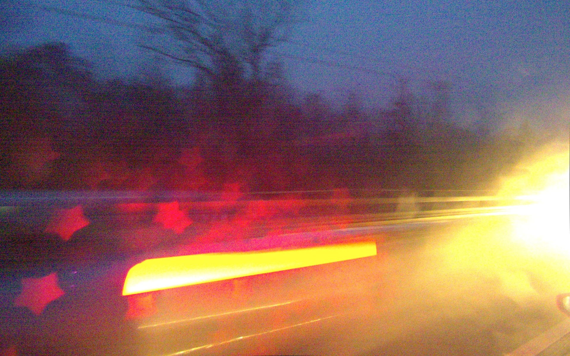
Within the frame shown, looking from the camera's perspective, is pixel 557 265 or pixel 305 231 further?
pixel 557 265

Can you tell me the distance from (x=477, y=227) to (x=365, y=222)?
873cm

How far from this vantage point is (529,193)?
1206cm

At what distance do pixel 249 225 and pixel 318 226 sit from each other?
0.60 m

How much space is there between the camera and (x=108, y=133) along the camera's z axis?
18.4 meters

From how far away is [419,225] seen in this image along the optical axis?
9.56 metres

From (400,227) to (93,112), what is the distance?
20503mm

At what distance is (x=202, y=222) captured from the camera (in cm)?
192

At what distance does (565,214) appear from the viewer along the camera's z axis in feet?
43.7

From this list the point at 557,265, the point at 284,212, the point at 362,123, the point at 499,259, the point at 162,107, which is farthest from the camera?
the point at 362,123

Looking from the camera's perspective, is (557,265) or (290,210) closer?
(290,210)

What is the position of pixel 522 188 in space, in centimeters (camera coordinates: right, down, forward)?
(990, 33, 1230)

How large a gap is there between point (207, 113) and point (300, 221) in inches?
1095

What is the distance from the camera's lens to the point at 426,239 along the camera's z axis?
25.9ft

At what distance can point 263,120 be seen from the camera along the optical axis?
99.5 ft

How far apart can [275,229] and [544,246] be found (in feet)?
25.1

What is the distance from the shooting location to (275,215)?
237 cm

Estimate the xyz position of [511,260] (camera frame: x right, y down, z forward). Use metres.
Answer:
(4.36, 1.49, 5.68)

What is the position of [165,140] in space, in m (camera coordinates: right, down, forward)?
(-9.60, -3.02, 23.03)

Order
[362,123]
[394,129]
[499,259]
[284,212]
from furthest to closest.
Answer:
[394,129]
[362,123]
[499,259]
[284,212]

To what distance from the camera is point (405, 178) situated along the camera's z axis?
104 ft

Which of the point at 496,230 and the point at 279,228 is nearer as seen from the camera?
the point at 279,228

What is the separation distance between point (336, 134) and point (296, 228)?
22865 millimetres
